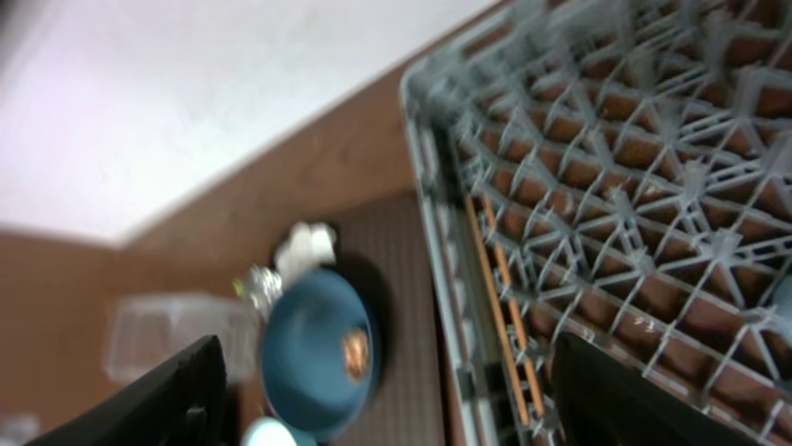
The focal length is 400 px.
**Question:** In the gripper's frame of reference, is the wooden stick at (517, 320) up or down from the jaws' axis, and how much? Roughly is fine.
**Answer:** In the gripper's own frame, the vertical correction needed to align with the wooden stick at (517, 320) is 0.18 metres down.

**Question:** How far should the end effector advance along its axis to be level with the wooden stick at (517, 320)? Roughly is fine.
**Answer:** In the pointing direction, the distance still to close between the jaws and the wooden stick at (517, 320) is 0.25 metres.

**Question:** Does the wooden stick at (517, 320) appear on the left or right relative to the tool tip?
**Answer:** To center on the wooden stick at (517, 320), the arm must translate right.

